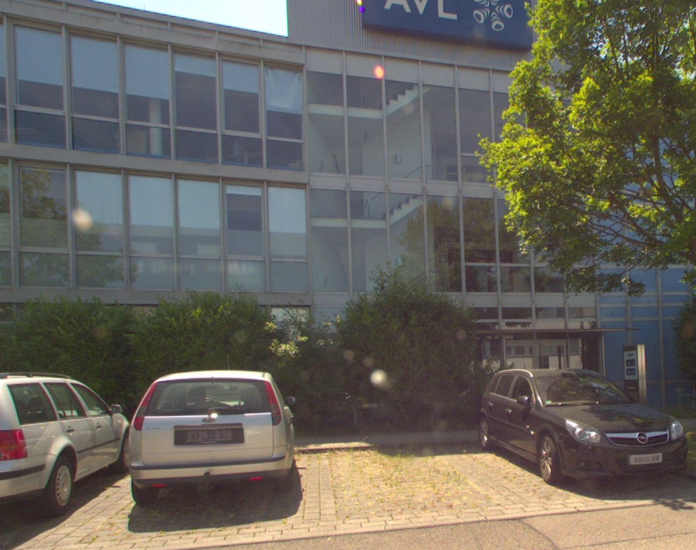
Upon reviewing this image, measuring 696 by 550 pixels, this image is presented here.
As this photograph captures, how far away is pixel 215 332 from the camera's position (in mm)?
11517

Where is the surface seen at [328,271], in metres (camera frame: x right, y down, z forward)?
(-0.51, -0.07, 17.93)

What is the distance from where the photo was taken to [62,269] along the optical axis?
15494mm

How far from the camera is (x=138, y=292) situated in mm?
15267

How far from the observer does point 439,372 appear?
11542mm

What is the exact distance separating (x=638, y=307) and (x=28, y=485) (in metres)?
17.1

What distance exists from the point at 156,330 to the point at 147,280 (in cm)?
448

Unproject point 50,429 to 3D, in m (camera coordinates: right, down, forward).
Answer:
(-2.89, 1.56, 5.63)

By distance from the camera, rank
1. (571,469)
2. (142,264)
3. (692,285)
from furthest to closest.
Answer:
(142,264) → (692,285) → (571,469)

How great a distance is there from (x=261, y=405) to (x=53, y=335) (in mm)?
6690

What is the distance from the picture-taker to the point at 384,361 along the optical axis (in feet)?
38.3

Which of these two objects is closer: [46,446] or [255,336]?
[46,446]

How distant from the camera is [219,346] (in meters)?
11.4

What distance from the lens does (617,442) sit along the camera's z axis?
533 centimetres

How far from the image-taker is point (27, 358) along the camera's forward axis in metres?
11.5

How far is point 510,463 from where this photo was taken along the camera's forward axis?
7.26 metres

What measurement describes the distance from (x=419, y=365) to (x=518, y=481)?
5.50 meters

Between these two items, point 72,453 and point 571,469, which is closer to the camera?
point 571,469

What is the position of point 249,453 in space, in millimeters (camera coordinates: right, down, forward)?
(-1036, 1905, 5572)

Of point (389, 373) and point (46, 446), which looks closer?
point (46, 446)

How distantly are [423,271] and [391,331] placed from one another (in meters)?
6.54

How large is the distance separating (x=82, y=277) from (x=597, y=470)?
1424 cm

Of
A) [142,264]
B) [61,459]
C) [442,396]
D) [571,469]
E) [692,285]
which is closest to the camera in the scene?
[571,469]
